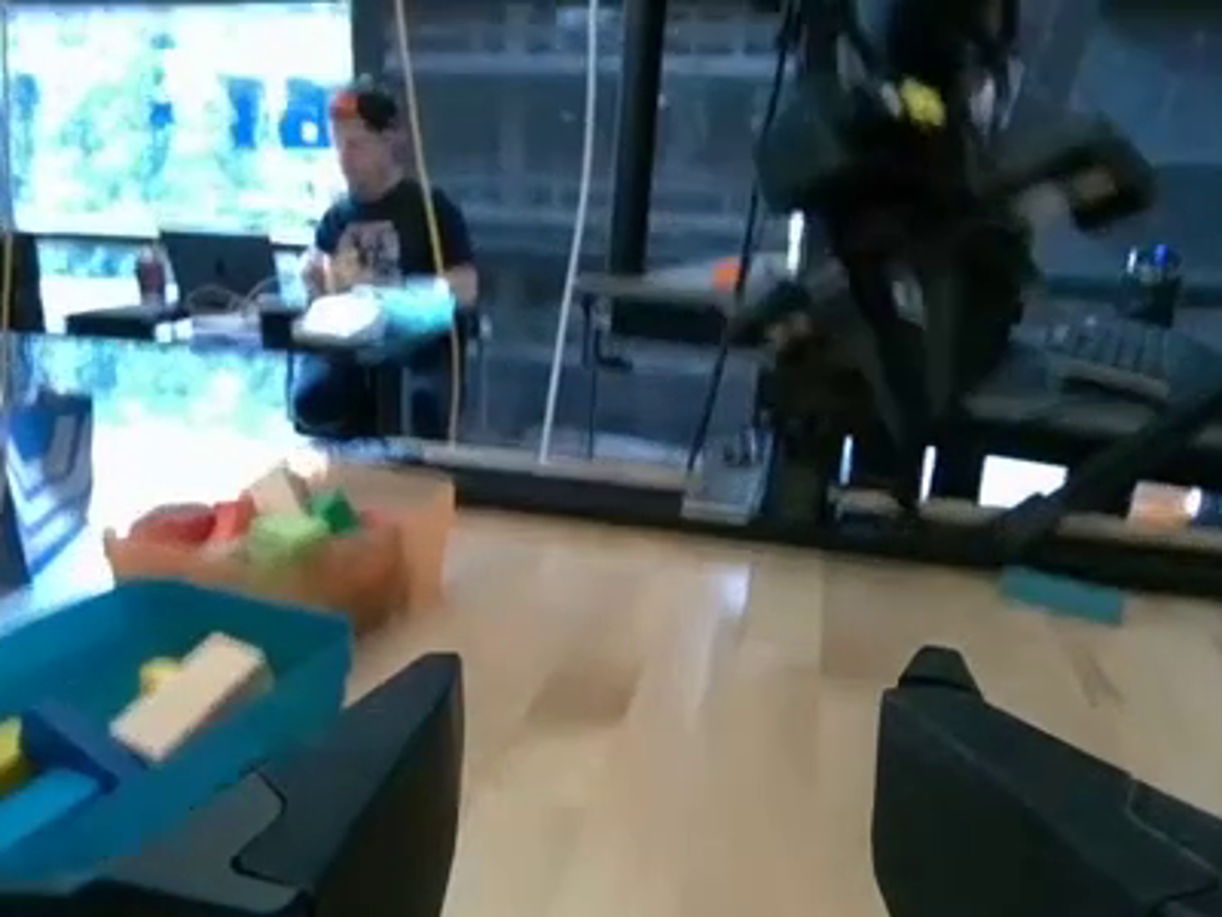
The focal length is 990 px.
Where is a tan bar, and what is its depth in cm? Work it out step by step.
Pixel: (190, 695)
Edge pixels: (126, 744), (253, 649)
Span in the image = sqrt((253 - 126)^2 + (744 - 649)^2) = 159 px
Physical span ≈ 5.8 cm
Distance from the camera = focal length * physical span / span in the image = 990 * 5.8 / 159 = 36.1 cm
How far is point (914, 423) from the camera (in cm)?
42.6
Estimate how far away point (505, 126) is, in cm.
338.3
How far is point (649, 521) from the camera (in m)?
0.752
